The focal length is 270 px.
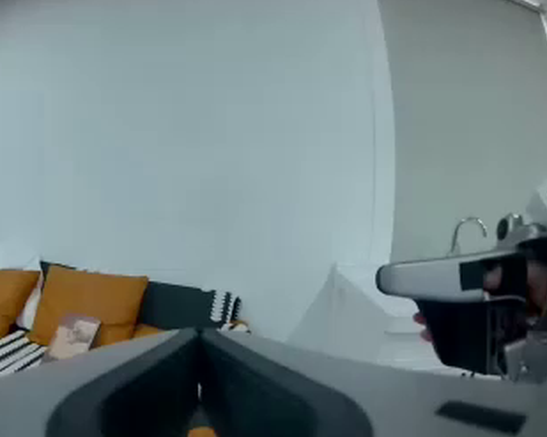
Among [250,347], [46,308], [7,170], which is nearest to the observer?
[250,347]

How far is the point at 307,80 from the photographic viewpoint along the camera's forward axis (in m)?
1.174

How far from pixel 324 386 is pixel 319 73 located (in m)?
1.331

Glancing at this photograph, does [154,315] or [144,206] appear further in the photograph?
[144,206]

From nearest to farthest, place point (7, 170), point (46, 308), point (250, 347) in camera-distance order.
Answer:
point (250, 347) < point (46, 308) < point (7, 170)

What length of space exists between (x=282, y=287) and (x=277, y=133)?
2.218 feet

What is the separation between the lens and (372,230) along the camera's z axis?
3.994 ft

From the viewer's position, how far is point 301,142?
3.871ft

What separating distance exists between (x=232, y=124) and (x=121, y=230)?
727 millimetres

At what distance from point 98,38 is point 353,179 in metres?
1.525

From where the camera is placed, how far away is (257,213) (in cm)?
117.4

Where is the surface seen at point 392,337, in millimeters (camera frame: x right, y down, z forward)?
(354, 337, 764)

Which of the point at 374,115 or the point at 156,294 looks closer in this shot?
the point at 156,294

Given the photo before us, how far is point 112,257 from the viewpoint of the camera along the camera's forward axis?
3.678ft

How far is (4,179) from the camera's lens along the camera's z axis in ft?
3.421

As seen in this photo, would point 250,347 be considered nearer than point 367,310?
Yes

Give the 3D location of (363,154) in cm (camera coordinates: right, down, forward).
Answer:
(40.6, -27.5, 120.4)

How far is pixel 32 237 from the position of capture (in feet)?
3.525

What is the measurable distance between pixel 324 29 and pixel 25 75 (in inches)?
68.85

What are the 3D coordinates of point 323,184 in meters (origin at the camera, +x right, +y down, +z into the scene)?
(0.217, -0.144, 1.193)

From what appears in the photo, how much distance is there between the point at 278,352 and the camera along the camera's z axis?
9.1 cm

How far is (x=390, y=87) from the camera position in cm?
120.5

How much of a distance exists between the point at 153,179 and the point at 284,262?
70.2 centimetres
